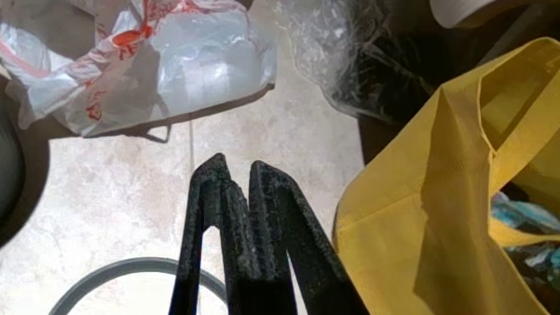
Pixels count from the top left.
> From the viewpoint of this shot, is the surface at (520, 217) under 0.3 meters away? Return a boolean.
False
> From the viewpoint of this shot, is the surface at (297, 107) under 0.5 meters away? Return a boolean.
False
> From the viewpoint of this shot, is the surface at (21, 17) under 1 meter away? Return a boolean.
True
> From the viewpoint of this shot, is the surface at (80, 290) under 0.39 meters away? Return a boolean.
False
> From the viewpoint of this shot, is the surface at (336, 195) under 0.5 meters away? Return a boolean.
False
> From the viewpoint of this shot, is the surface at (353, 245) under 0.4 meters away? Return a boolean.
False
